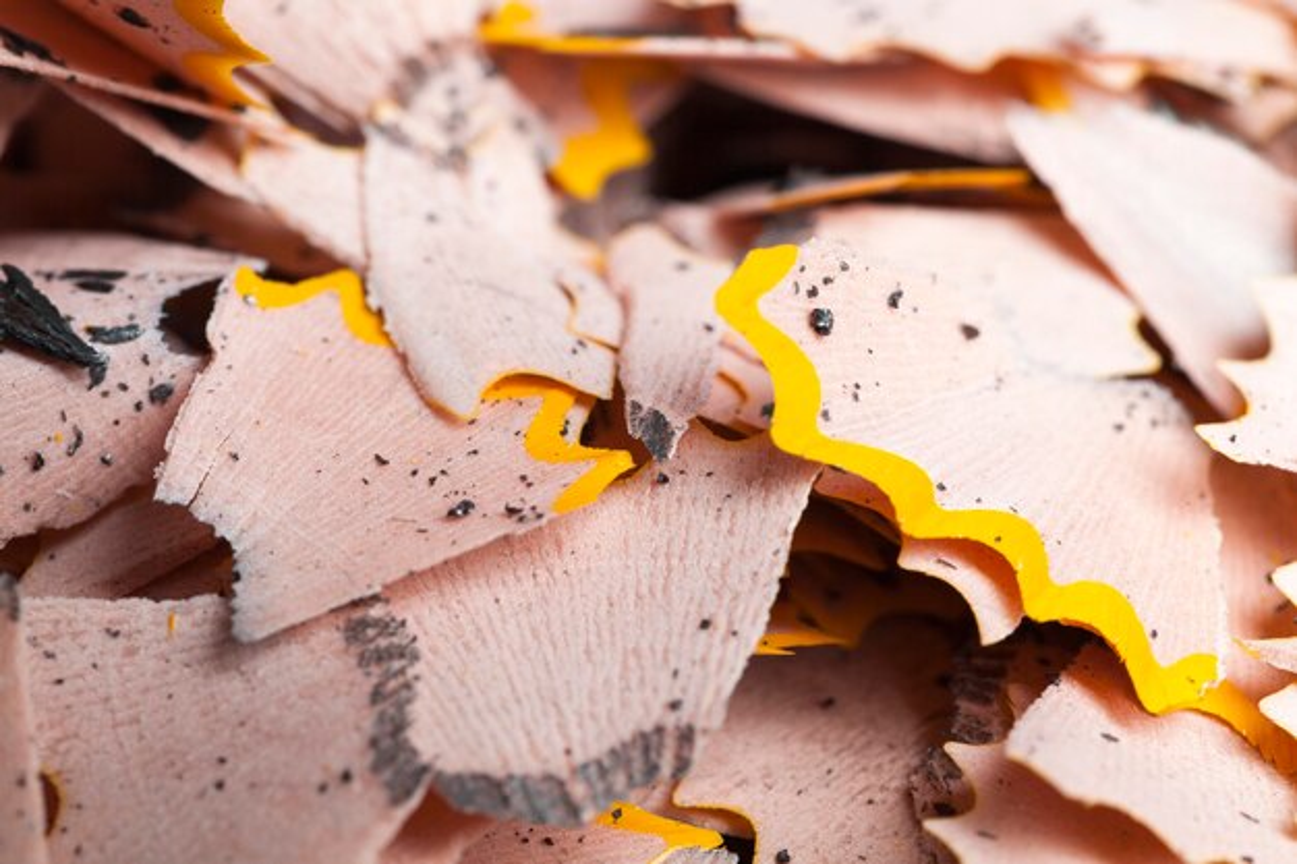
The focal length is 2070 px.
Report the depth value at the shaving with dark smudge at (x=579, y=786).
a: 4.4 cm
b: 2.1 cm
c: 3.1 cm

a

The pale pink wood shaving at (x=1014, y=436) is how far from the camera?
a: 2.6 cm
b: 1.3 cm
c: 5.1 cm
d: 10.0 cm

c

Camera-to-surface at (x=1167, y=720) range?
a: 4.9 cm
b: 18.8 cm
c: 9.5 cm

a

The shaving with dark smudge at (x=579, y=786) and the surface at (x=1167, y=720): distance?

1.4 cm

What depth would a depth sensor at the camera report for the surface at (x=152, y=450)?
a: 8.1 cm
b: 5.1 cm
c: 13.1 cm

b

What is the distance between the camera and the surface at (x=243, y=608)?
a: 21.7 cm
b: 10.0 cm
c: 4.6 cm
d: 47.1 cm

c

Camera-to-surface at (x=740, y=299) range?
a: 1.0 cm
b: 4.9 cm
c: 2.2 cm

b

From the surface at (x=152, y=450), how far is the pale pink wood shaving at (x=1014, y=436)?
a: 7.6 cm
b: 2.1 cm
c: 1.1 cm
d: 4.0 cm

b

